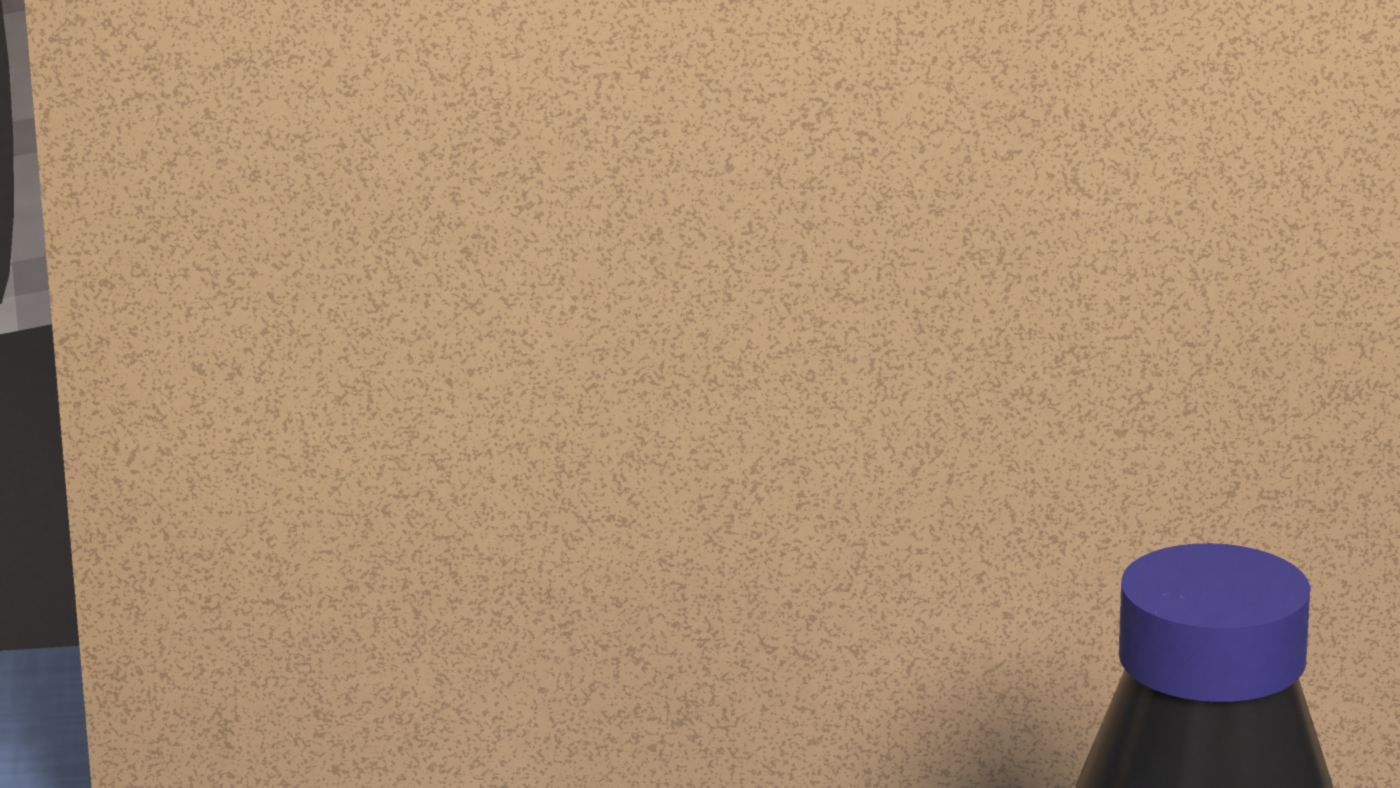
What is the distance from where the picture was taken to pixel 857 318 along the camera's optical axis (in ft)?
2.476

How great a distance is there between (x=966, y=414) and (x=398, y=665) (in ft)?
0.401

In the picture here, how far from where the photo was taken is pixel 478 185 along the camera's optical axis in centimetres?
74.3

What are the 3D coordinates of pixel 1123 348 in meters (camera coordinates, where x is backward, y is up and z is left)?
(-0.758, 0.009, -0.080)

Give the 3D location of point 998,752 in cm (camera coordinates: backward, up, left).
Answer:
(-79.3, -7.1, -5.9)

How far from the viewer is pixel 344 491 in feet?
2.522

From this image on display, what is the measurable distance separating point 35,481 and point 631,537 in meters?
0.252

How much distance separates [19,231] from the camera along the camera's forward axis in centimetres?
118.6

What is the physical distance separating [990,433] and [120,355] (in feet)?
0.545

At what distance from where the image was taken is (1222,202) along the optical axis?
2.447 feet

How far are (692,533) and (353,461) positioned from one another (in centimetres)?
6.7

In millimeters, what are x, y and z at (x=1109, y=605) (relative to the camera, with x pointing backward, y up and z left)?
(-780, -41, -80)

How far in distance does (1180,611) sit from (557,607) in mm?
182

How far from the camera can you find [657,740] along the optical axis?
2.597ft

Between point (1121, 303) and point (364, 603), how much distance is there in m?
0.158

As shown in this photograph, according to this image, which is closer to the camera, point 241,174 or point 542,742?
point 241,174

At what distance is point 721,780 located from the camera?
0.795 m

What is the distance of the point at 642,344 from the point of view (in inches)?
29.79

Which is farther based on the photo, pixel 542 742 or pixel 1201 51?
pixel 542 742

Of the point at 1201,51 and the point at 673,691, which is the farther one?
the point at 673,691

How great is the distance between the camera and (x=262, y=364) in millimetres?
758
